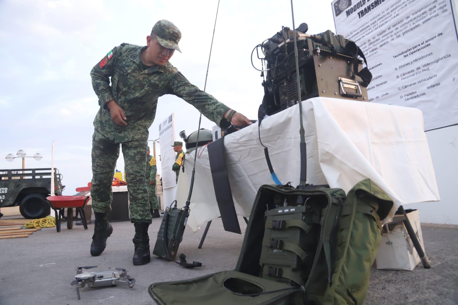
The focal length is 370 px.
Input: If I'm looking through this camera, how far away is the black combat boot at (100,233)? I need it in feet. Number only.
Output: 8.8
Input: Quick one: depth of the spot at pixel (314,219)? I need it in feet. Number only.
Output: 4.6
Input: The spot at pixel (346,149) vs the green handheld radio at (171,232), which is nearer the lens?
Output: spot at pixel (346,149)
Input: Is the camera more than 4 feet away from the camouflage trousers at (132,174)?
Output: yes
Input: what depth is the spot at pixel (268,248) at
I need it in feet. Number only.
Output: 4.8
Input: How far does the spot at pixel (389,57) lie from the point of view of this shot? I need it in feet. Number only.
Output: 11.7
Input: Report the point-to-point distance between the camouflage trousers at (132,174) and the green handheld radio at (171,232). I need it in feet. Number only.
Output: 1.7
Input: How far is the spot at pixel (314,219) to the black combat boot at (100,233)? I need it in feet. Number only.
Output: 6.0
